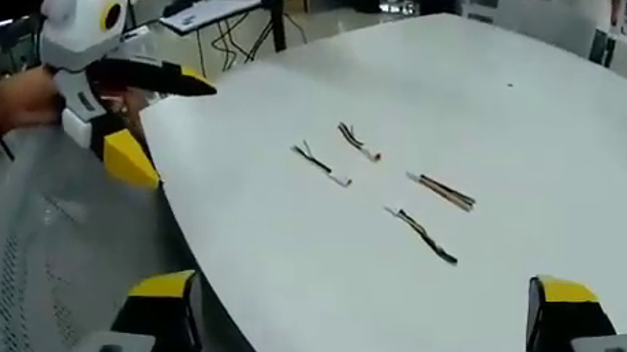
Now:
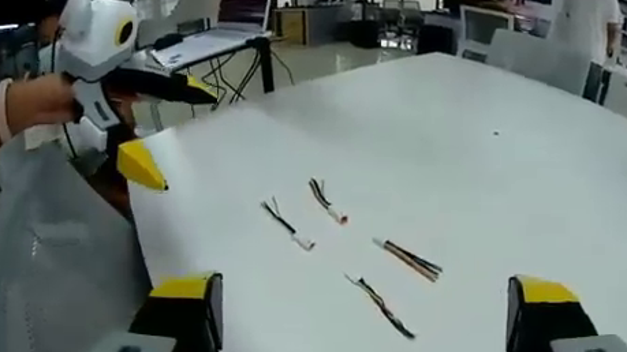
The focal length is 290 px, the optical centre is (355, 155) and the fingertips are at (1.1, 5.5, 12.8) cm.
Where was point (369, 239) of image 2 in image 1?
[403, 174]
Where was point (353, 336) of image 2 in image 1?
[398, 263]
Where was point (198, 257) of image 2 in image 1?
[231, 203]
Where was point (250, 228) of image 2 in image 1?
[283, 170]
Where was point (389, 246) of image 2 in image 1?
[424, 180]
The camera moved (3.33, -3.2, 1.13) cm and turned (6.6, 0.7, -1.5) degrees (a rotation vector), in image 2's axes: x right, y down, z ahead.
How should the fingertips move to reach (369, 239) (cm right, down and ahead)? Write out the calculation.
In image 1: (403, 174)
Lens distortion: small
Corrected for the turn = (403, 174) rotated by (-6.6, -0.7, 1.5) degrees = (399, 209)
Parallax in x = 399 − 369 = 30 px
Pixels from centre = 399 − 355 = 44 px
Depth = (focal length × move right − pixels from centre × move ahead) / parallax = (290 × 3.33 − 44 × 1.13) / 30 = (965.7 − 49.72) / 30 = 915.98 / 30 = 30.5 cm
Right of the camera ≈ 1.5 cm
Down from the camera ≈ 9.2 cm
Offset = (right, down, depth) − fingertips = (1.5, 9.2, 30.5) − (1.1, 5.5, 12.8) = (0.4, 3.7, 17.7) cm
Is that point where the fingertips would close? no
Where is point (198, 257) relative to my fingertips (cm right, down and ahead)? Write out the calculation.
In image 1: (231, 203)
Lens distortion: too large to triangulate
Depth by eye ≈ 26.8 cm
Right of the camera ≈ -17.1 cm
Down from the camera ≈ 11.1 cm
Offset = (right, down, depth) − fingertips = (-17.1, 11.1, 26.8) − (1.1, 5.5, 12.8) = (-18.2, 5.6, 14.0) cm
Is that point where the fingertips would close? no
